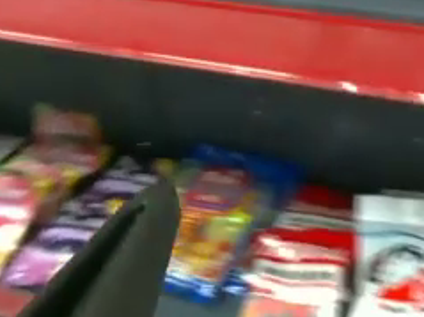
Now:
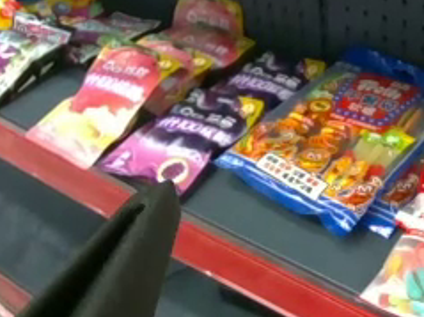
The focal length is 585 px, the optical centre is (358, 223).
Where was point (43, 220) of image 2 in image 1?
out of view
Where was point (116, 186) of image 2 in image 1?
[17, 295]
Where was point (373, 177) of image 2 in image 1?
[224, 253]
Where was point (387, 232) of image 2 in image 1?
[239, 293]
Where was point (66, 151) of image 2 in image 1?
out of view
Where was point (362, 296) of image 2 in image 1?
out of view
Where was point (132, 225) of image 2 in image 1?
on the gripper
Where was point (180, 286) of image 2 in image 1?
out of view
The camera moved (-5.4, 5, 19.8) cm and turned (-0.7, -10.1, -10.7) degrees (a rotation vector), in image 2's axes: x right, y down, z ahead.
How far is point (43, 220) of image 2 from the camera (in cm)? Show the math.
In image 1: out of view, so can't triangulate
Estimated depth ≈ 111.7 cm
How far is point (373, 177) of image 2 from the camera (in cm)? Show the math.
In image 1: (224, 253)
Lens distortion: small
Without the rotation = (224, 253) rotated by (0.7, 10.1, 10.7) degrees = (326, 230)
Disparity in y = 230 - 177 = 53 px
Pixels from centre = 230 - 223 = 7 px
Depth = (focal length · move down - pixels from centre · move ahead) / disparity = (585 · 5 - 7 · 19.8) / 53 = (2925 - 138.6) / 53 = 2786.4 / 53 = 52.6 cm
